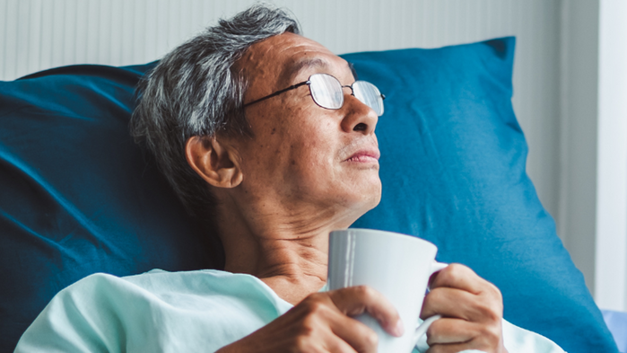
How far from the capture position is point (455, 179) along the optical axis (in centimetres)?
160

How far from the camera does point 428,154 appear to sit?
5.29ft

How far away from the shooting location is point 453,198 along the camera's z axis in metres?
1.57

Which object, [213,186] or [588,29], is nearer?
[213,186]

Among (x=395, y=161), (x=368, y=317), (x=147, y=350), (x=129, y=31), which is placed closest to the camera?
(x=368, y=317)

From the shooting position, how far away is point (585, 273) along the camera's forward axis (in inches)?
84.0

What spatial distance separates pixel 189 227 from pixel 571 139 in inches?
43.9

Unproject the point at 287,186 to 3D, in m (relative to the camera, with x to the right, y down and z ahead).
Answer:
(-0.03, 0.01, 1.32)

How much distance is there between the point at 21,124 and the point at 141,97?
0.18 metres

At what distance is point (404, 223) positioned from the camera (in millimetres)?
1548

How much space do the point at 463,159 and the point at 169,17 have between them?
757 mm

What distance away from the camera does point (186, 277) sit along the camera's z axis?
1230mm

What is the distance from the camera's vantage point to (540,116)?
2.27 meters

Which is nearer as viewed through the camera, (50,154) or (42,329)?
(42,329)

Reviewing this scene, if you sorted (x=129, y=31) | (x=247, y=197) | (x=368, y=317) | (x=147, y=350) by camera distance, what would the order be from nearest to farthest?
(x=368, y=317), (x=147, y=350), (x=247, y=197), (x=129, y=31)

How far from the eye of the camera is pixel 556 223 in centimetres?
229

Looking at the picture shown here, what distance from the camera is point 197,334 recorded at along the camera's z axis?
1100 mm

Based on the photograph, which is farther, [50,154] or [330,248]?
[50,154]

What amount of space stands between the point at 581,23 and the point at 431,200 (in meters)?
0.87

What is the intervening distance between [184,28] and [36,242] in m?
0.81

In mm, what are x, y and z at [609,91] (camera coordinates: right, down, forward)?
(649, -187, 2131)

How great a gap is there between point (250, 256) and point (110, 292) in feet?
0.89

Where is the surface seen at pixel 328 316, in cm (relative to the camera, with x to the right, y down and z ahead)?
(1, 13, 91)
